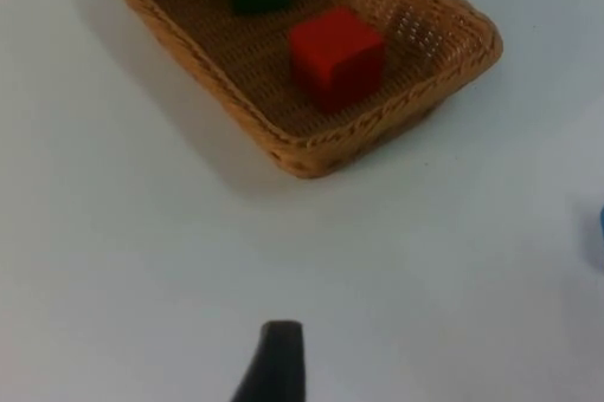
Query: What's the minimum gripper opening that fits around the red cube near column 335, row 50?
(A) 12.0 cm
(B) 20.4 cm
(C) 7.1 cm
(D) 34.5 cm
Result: C
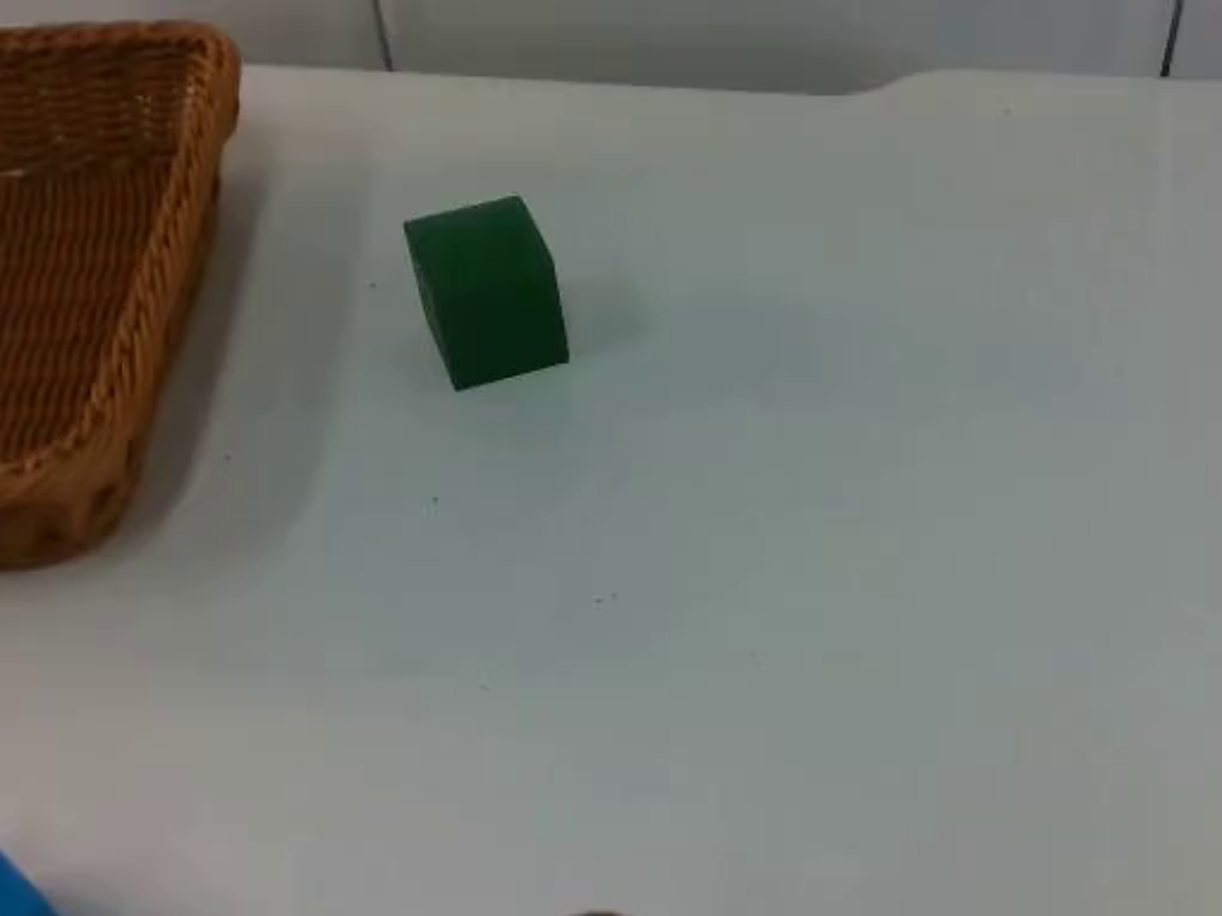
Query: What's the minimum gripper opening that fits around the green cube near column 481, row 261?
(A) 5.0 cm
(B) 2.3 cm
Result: A
